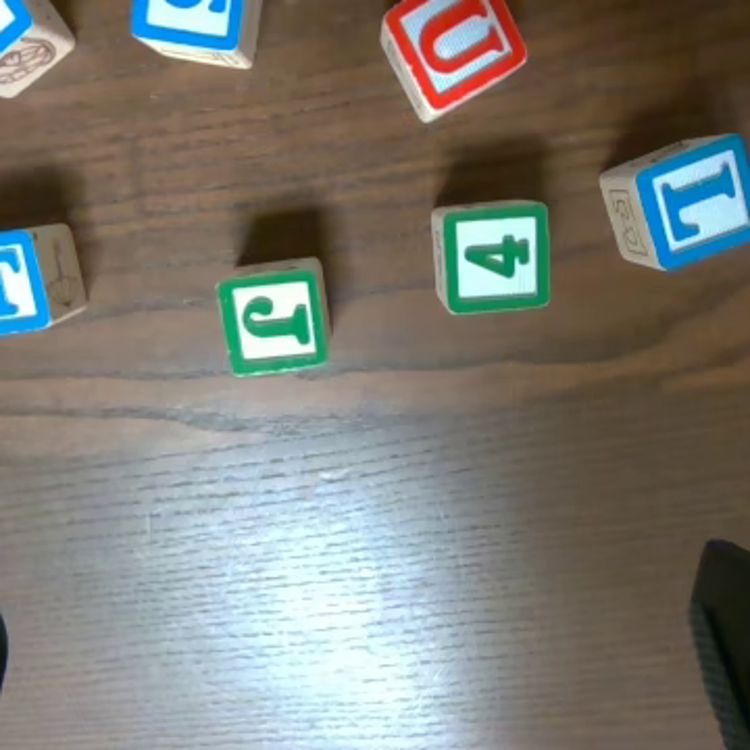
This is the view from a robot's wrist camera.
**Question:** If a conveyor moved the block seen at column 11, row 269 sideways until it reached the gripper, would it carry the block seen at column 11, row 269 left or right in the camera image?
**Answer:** Right.

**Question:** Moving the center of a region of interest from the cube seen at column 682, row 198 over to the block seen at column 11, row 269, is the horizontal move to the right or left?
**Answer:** Left.

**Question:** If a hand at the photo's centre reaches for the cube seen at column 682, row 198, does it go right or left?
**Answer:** Right.

